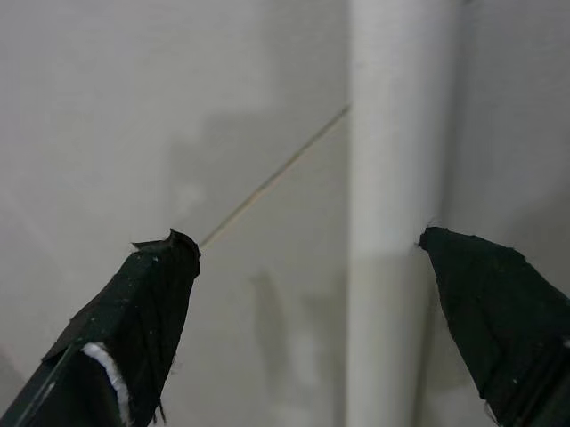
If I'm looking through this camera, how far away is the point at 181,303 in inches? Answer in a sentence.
The depth is 3.3 inches.
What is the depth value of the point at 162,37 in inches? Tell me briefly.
5.5 inches.
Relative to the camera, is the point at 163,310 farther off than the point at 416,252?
No
